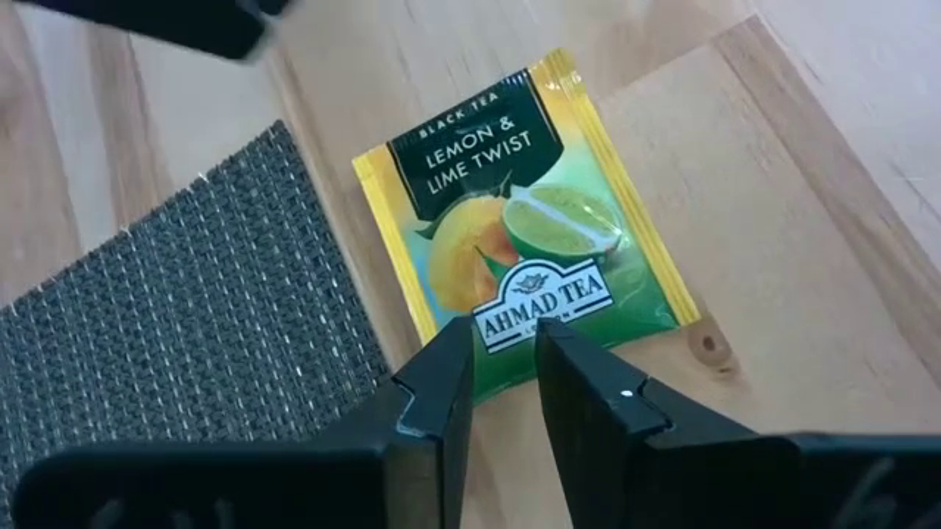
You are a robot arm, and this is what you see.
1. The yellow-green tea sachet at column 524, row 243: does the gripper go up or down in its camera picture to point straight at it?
up
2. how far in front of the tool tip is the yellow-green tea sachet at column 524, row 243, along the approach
approximately 0.7 inches
